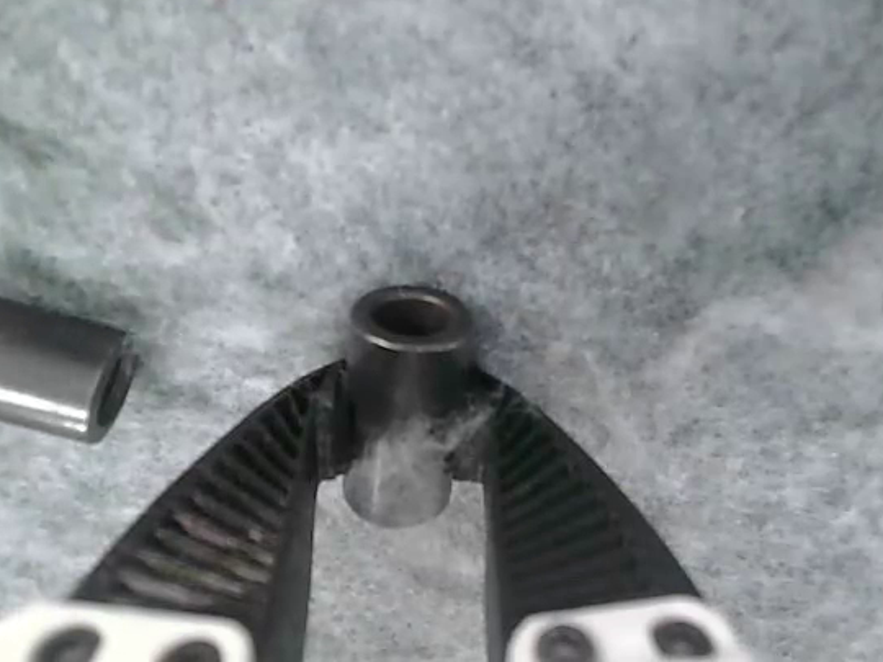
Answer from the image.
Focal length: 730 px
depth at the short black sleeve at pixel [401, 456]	0.11 m
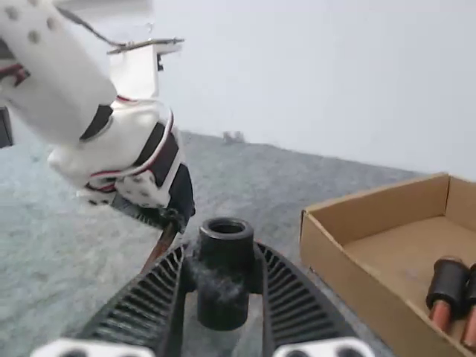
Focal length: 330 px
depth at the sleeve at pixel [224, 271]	0.11 m
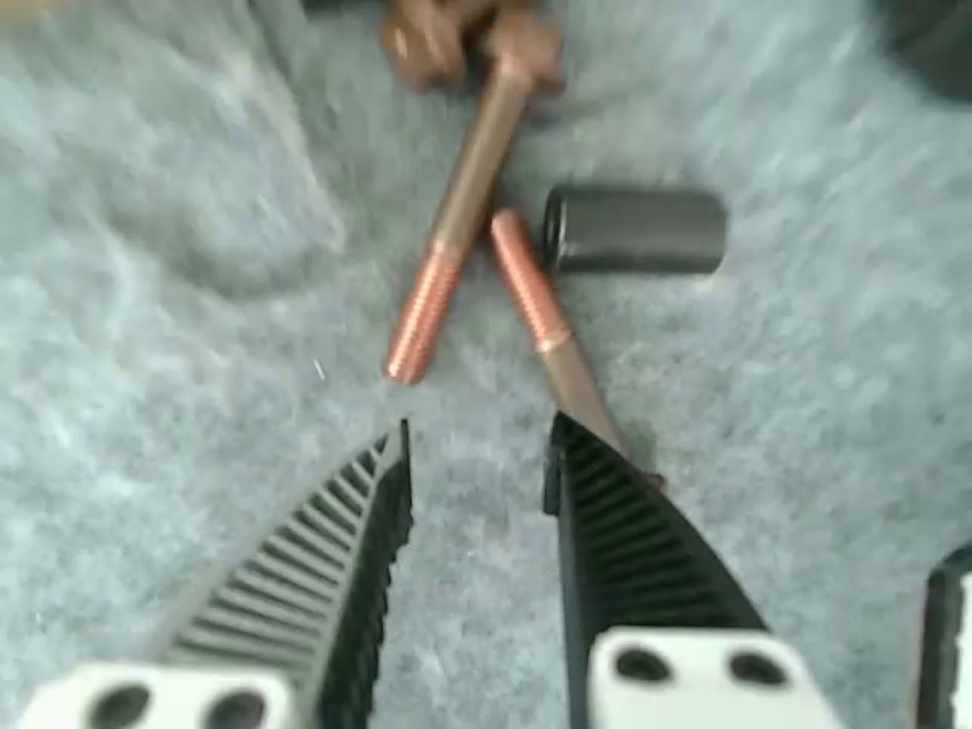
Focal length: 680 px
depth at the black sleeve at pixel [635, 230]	0.13 m
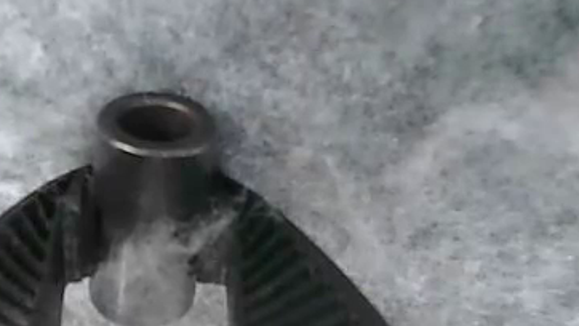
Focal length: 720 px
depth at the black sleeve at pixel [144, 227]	0.10 m
